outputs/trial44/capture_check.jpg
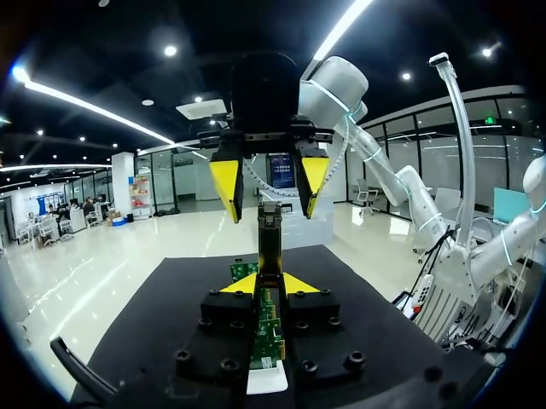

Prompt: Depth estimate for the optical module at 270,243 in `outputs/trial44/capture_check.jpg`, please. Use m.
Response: 0.12

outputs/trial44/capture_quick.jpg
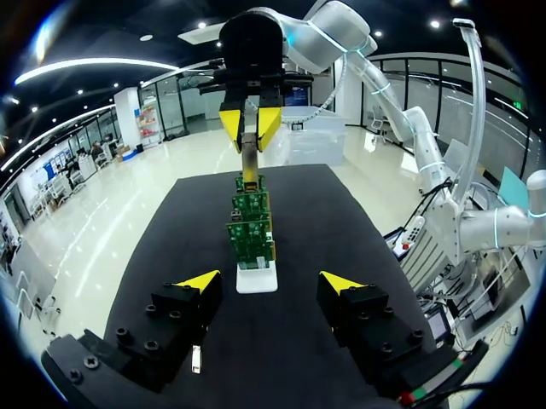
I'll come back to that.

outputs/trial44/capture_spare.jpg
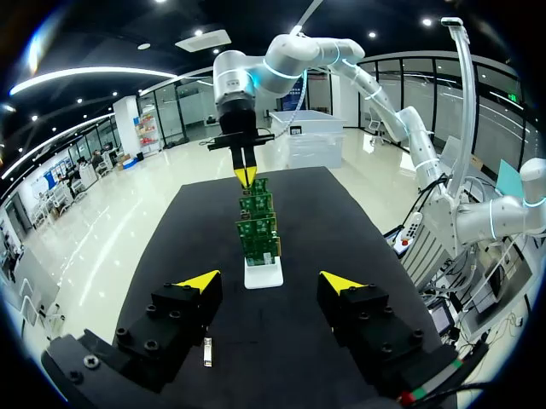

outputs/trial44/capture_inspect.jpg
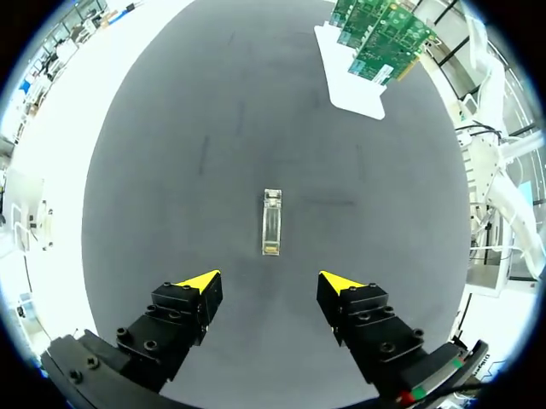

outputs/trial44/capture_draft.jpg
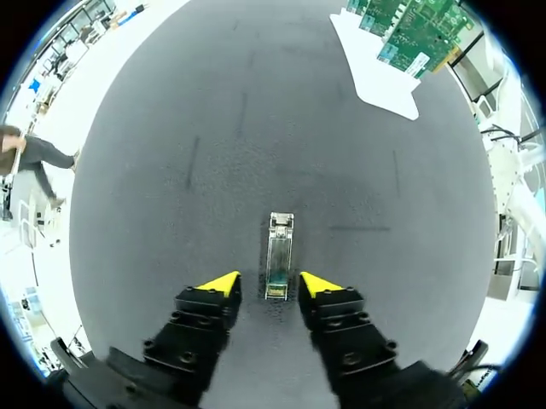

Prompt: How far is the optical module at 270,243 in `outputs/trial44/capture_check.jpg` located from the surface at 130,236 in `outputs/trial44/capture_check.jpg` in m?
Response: 4.60

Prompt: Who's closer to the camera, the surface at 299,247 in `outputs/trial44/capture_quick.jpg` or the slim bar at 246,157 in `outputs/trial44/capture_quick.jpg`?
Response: slim bar at 246,157 in `outputs/trial44/capture_quick.jpg`

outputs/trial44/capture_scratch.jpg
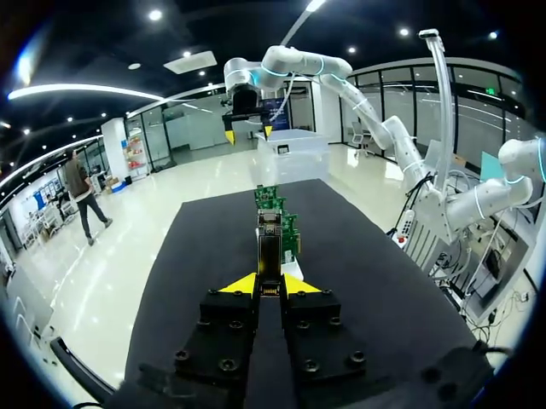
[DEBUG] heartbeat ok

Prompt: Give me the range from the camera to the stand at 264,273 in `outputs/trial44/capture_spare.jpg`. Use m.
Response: 0.36

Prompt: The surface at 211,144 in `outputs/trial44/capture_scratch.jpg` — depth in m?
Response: 5.20

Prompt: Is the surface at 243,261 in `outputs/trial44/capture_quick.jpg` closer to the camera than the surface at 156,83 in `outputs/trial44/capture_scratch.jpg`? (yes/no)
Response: Yes.

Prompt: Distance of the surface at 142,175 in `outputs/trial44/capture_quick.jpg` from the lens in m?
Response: 2.86

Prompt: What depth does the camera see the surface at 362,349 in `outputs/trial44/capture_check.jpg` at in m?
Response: 0.22

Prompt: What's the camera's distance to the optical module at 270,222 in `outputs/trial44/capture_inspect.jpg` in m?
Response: 0.16

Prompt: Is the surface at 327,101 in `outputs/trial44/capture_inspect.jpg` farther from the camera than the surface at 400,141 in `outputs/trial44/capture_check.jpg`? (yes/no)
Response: No.

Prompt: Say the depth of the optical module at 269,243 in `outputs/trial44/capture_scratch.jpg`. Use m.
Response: 0.11

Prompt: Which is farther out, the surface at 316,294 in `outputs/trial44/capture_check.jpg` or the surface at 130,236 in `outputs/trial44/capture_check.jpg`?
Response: surface at 130,236 in `outputs/trial44/capture_check.jpg`

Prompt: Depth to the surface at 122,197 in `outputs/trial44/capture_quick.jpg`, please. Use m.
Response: 2.28

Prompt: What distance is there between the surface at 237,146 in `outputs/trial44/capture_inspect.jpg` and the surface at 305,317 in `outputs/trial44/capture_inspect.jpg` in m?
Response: 0.18

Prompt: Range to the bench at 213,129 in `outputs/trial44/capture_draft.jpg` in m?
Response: 0.12

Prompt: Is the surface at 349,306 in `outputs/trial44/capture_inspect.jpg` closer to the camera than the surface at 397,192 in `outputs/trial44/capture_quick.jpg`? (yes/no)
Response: Yes.

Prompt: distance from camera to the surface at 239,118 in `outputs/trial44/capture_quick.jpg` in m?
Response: 0.15

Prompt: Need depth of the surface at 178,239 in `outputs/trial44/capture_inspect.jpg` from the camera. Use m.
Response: 0.15

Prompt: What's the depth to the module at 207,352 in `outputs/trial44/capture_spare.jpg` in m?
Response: 0.22

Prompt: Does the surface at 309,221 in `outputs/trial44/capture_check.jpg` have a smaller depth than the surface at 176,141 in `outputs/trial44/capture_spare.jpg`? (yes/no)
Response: Yes.

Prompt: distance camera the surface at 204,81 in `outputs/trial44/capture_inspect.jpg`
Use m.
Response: 0.17

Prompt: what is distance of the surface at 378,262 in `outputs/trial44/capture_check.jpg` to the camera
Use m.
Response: 1.96

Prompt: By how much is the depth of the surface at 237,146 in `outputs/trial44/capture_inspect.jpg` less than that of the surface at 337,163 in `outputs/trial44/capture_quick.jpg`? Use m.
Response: 2.44

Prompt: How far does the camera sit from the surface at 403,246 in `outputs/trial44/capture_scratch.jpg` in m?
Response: 0.70

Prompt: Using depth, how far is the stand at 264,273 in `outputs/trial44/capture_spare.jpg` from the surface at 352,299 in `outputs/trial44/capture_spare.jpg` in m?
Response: 0.31

